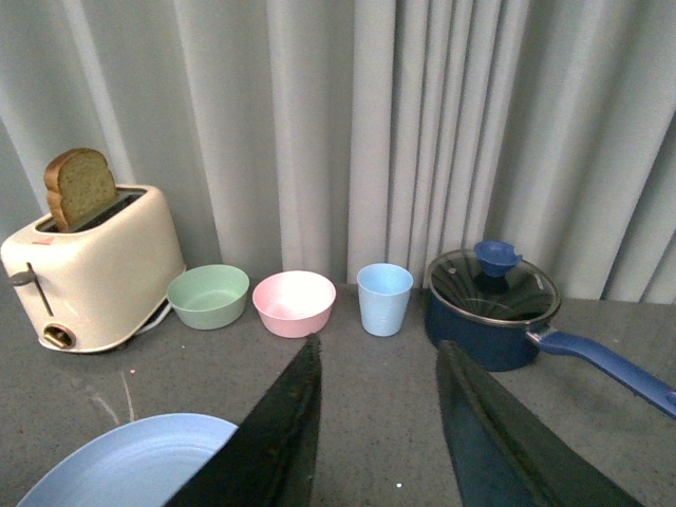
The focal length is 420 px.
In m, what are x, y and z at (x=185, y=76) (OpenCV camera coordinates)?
(-0.210, -0.250, 0.574)

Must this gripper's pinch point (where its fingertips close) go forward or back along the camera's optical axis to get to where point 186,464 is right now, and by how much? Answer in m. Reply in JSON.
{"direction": "forward", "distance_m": 0.298}

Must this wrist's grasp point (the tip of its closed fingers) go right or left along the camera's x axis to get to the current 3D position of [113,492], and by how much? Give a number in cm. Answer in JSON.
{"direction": "left", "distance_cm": 21.0}

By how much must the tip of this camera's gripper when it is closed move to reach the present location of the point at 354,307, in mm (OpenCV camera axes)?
(16, 52, 535)

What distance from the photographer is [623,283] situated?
25.09 inches

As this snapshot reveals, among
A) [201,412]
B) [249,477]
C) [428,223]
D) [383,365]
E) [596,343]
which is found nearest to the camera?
[249,477]

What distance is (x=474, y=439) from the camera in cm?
7.7

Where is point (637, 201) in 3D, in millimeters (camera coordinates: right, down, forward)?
(402, -77, 560)

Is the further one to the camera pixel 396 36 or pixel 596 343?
pixel 396 36

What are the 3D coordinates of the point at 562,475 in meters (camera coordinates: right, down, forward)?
(0.032, 0.031, 0.060)

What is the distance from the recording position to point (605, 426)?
1.500 feet

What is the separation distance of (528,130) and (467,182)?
10.5cm

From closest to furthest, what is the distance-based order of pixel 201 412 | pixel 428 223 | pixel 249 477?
1. pixel 249 477
2. pixel 201 412
3. pixel 428 223

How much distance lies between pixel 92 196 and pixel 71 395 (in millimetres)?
259

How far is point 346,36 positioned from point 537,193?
1.092ft

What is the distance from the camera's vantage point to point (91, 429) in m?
0.456

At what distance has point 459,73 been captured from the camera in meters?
0.506

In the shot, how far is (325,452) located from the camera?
1.400ft

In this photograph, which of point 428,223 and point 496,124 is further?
point 428,223

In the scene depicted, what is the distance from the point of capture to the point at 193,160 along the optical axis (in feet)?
2.145

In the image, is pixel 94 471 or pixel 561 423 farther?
pixel 561 423

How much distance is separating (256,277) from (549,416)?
486mm

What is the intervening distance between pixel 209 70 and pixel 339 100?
175mm

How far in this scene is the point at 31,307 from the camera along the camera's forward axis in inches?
19.85

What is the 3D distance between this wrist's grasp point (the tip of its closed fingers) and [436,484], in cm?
35.9

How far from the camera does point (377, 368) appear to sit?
1.750ft

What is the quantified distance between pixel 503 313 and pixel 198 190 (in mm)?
494
